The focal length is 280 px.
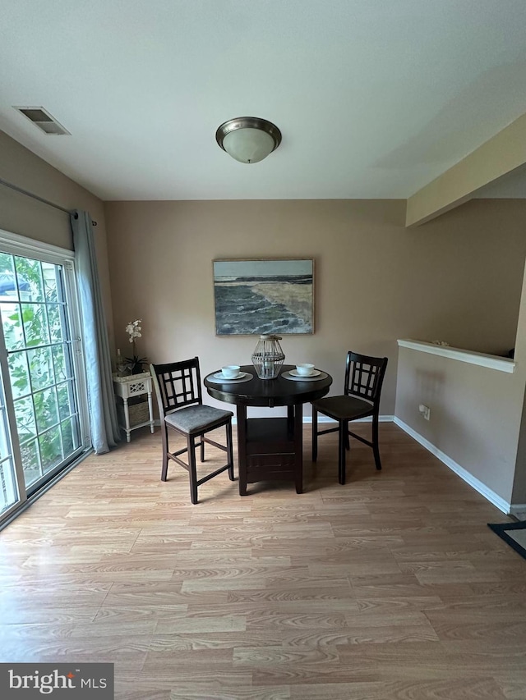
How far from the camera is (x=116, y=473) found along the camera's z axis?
2.37m

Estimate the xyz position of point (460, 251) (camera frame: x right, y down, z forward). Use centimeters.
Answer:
(221, -110, 310)

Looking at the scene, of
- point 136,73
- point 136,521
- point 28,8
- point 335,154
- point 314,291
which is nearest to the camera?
point 28,8

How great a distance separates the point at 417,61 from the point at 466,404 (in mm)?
2215

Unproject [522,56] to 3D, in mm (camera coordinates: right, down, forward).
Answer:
(1224, -1389, 1310)

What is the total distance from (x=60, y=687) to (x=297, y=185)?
11.5 feet

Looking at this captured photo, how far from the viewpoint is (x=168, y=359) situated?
3.24 metres

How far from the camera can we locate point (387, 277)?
3.15 meters

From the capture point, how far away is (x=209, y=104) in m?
1.60

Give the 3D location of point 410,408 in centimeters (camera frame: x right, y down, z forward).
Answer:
(161, 64, 303)

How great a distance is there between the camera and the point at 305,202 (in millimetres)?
3053

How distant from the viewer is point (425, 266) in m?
3.13

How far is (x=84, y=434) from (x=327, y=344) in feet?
8.93

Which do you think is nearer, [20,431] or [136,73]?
[136,73]

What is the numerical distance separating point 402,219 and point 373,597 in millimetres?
3327

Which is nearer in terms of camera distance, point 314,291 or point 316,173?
point 316,173

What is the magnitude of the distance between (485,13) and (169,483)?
3.13 metres

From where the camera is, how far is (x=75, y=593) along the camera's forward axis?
1.36m

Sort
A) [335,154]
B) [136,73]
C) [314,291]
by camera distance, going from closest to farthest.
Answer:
[136,73] → [335,154] → [314,291]

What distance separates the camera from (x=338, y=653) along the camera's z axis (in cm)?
110

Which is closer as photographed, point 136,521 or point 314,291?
point 136,521

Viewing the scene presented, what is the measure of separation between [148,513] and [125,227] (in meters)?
2.83

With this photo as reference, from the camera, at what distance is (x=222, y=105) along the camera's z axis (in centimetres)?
161
